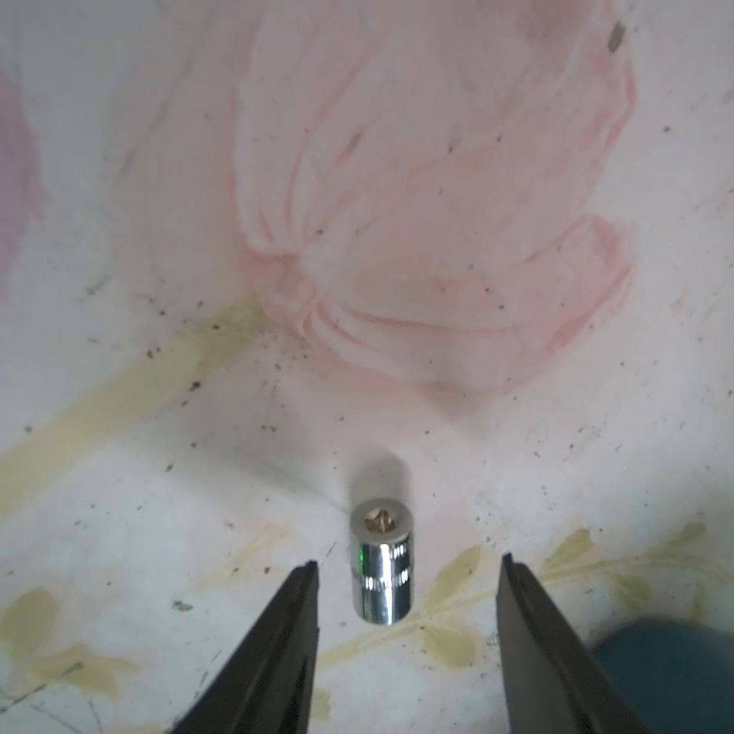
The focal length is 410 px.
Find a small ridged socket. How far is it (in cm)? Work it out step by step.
Pixel: (383, 521)
Opposite edges: (351, 562), (412, 561)
Size in pixels = sqrt((412 - 351)^2 + (562 - 561)^2) = 61 px
Actual size ≈ 1.6 cm
Distance from the camera = focal length * actual size / size in pixels = 410 * 1.6 / 61 = 10.8 cm
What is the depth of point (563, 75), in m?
0.102
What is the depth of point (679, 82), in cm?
11.2
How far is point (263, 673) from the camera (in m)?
0.065
